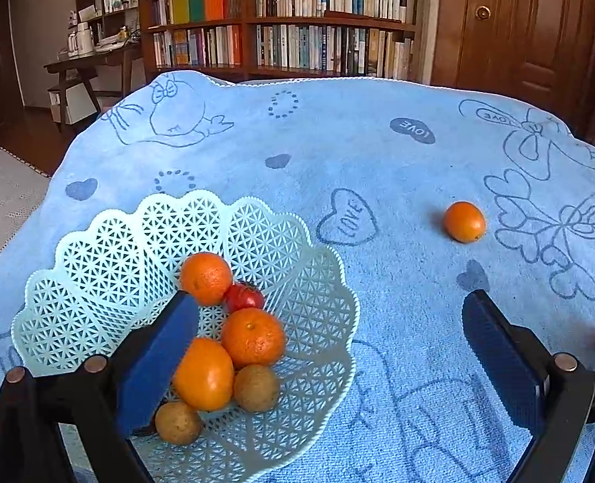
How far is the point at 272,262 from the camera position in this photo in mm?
242

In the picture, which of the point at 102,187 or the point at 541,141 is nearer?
the point at 102,187

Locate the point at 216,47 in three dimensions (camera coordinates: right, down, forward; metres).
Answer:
(-0.459, -1.021, 1.518)

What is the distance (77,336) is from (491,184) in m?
0.437

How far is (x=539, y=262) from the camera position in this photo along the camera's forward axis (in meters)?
0.252

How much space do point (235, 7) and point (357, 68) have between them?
2.385ft

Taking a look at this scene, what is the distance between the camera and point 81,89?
2.315m

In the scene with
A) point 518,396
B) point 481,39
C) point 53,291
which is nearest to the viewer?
point 518,396

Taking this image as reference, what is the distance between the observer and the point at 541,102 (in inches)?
43.49

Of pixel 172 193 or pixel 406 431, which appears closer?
pixel 406 431

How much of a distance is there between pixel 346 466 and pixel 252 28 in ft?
5.528

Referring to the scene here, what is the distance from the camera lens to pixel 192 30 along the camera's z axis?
1.507 metres

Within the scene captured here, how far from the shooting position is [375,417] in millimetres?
172

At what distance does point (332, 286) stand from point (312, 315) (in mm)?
22

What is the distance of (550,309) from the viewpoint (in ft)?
0.702

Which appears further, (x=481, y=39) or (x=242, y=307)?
(x=481, y=39)

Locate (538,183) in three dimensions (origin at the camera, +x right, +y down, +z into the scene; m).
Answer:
(0.313, -0.067, 0.342)

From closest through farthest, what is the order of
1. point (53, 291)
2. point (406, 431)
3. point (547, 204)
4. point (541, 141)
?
point (406, 431)
point (53, 291)
point (547, 204)
point (541, 141)

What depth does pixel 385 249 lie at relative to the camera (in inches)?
10.98

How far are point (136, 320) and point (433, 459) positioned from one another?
217 mm

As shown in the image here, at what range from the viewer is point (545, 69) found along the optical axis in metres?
1.007

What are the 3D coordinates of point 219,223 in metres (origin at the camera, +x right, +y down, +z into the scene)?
(-0.062, -0.013, 0.256)

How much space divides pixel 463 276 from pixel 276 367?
16.8 cm
